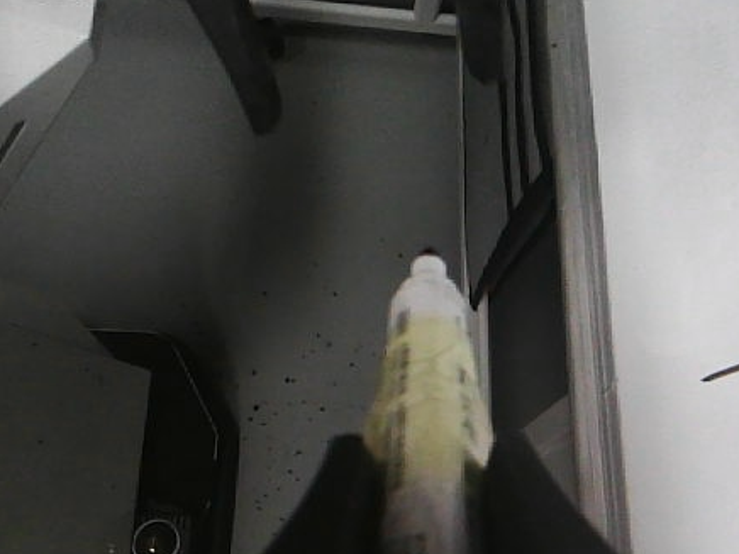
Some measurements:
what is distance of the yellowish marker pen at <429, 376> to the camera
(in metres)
0.11 m
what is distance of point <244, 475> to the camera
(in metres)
1.15 m
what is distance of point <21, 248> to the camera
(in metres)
1.27 m
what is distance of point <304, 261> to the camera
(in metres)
1.29 m
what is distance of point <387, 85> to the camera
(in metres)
1.41 m
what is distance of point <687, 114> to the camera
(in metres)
0.33 m
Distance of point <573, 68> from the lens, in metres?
0.38 m
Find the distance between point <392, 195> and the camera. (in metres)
1.33 m
